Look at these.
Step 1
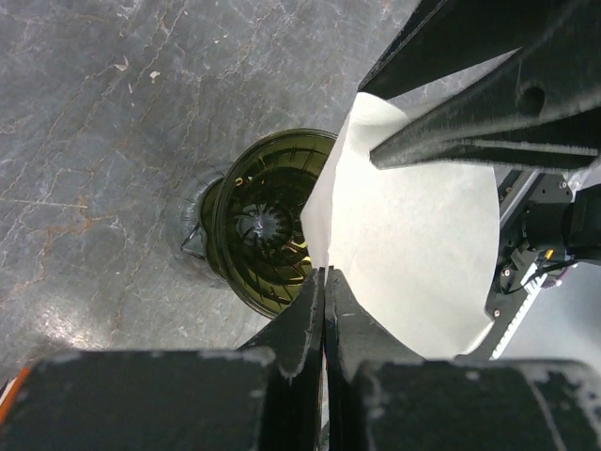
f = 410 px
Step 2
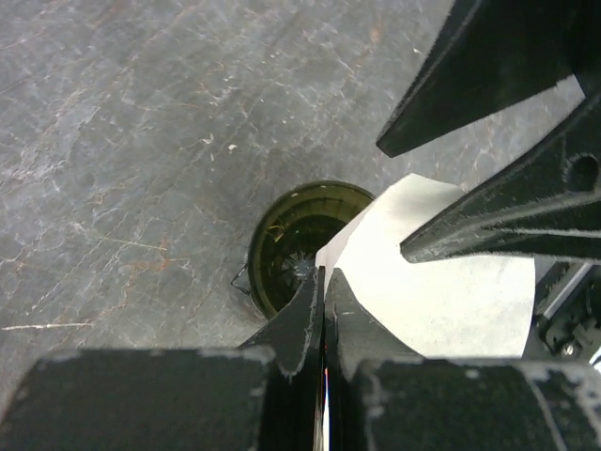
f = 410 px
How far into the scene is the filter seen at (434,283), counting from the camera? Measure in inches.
It's roughly 6.0 inches from the lens.
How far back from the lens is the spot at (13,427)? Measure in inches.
Close to 1.2 inches.
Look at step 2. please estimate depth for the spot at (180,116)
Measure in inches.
Approximately 16.6 inches.
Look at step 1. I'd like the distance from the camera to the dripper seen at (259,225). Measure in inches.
The dripper seen at (259,225) sits about 11.4 inches away.
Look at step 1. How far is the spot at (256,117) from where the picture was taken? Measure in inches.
Somewhere near 15.2 inches.
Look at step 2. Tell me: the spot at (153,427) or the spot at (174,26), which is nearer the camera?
The spot at (153,427), it seems.
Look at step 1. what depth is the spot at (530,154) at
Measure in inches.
Maybe 5.5 inches.
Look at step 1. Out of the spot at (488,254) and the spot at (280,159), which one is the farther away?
The spot at (280,159) is further.
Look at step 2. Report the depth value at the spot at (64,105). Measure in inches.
Close to 15.7 inches.
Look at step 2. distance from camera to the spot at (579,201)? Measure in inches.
About 3.4 inches from the camera.
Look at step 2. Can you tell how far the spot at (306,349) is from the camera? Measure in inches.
About 3.1 inches.
